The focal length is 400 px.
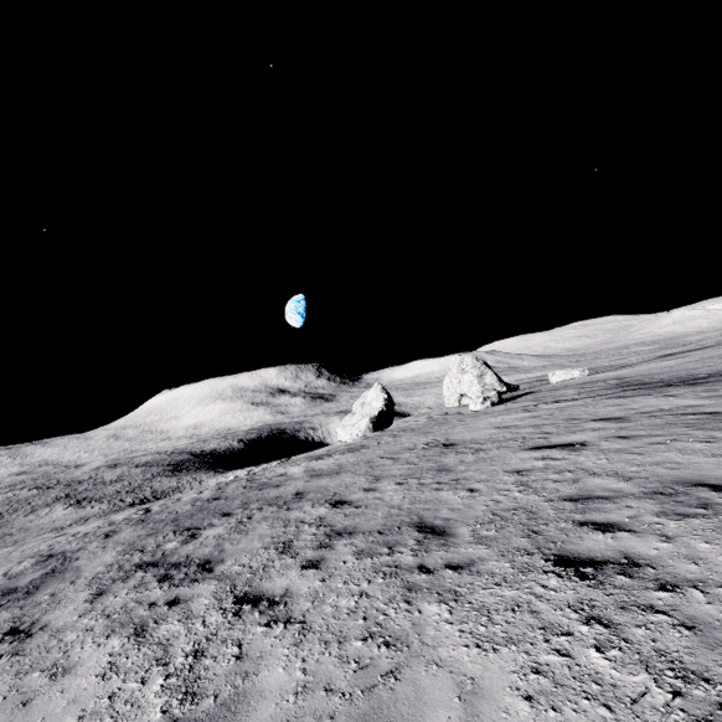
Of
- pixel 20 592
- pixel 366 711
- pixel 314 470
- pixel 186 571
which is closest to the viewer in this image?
pixel 366 711

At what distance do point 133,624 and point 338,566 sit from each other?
114 inches

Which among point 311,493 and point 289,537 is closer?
point 289,537

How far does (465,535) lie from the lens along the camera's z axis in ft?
19.1

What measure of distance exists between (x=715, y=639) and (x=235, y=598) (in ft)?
17.1

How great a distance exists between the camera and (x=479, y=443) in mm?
12912

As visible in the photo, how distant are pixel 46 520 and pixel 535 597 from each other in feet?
288

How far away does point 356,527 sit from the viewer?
285 inches

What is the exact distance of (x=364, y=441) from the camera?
897 inches

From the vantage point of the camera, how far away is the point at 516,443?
452 inches

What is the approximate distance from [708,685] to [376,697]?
235 cm

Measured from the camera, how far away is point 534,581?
14.0 feet

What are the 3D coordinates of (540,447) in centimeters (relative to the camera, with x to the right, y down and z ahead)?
(464, 227, 1028)

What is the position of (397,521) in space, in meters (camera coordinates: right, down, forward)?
(0.66, 2.89, 7.09)

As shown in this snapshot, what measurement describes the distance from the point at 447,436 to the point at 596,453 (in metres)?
7.95

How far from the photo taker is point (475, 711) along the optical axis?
9.53 feet

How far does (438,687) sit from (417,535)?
307cm

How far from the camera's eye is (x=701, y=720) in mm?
2492

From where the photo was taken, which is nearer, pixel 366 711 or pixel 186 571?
pixel 366 711

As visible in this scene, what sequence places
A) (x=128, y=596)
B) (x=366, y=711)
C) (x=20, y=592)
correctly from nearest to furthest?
(x=366, y=711), (x=128, y=596), (x=20, y=592)

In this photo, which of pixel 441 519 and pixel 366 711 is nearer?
pixel 366 711

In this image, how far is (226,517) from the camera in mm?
10588

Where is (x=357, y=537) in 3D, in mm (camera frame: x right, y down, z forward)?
(-49, 3003, 6705)
